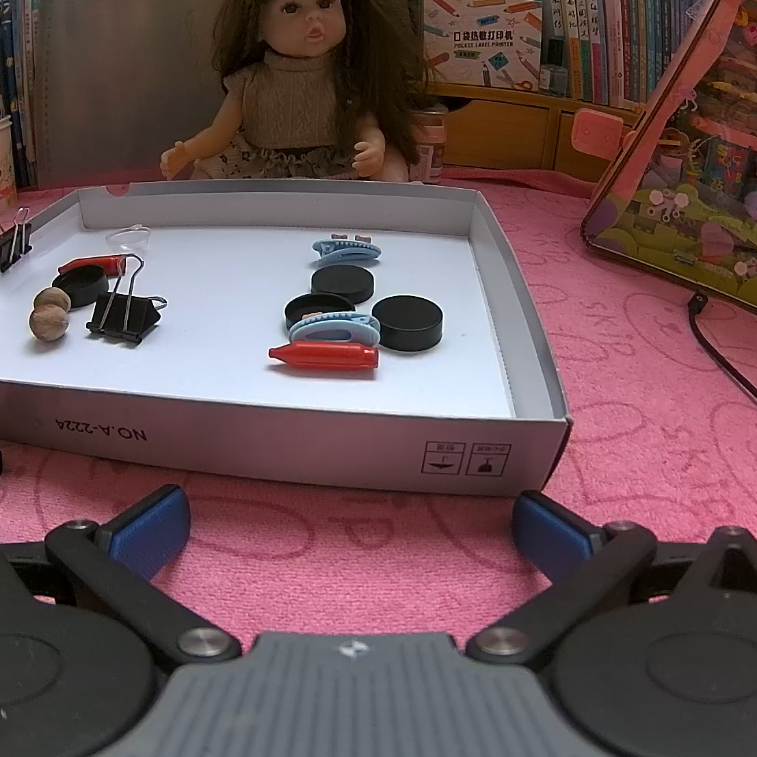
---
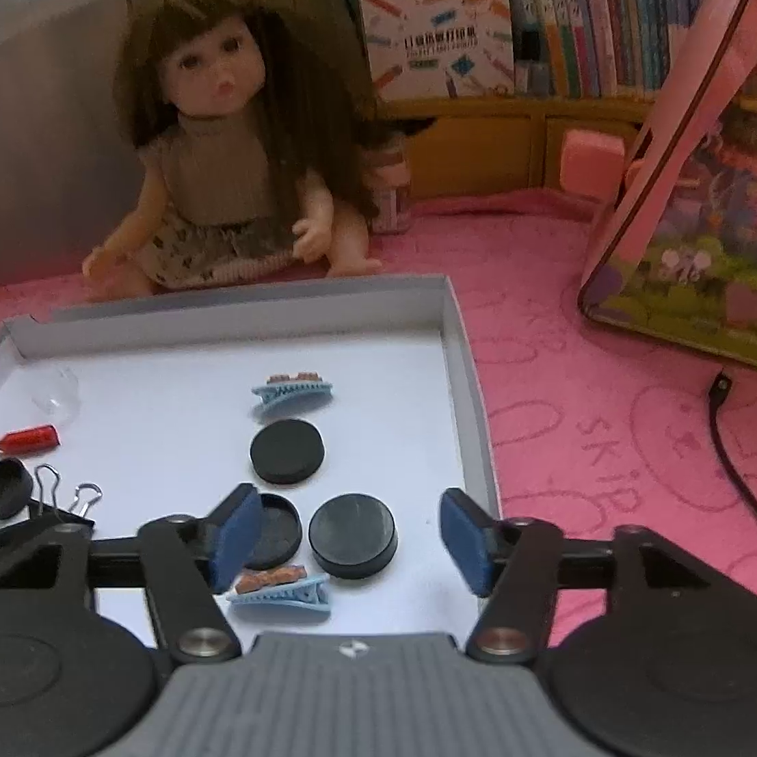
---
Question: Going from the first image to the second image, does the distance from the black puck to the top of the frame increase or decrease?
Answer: Increase

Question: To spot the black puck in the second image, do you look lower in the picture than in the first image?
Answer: Yes

